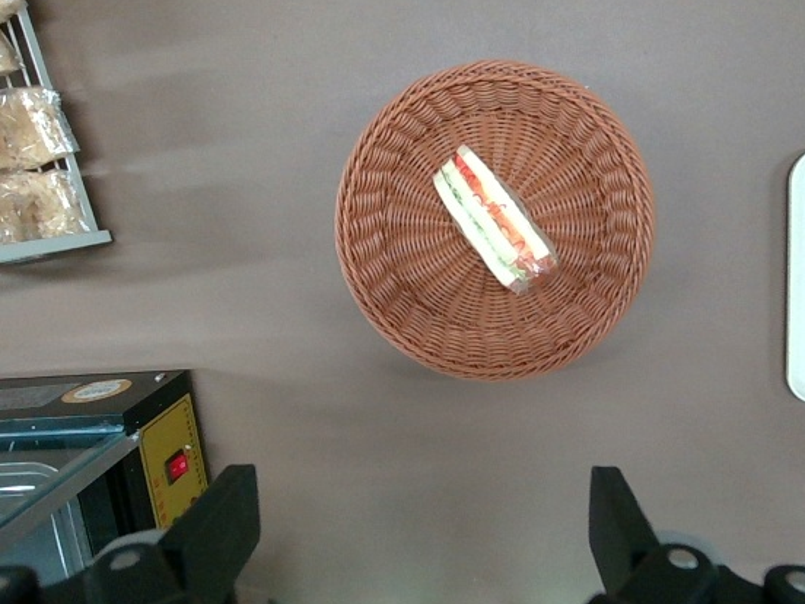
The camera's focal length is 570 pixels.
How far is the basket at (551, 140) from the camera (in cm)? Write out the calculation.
Actual size ≈ 29.2 cm
Edge pixels: (494, 62), (494, 380)
Size in pixels = 380 − 62 = 318 px
Distance = focal length × actual size / size in pixels = 570 × 29.2 / 318 = 52.3 cm
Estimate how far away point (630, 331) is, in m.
0.592
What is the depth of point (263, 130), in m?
0.564
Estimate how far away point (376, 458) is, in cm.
63.6
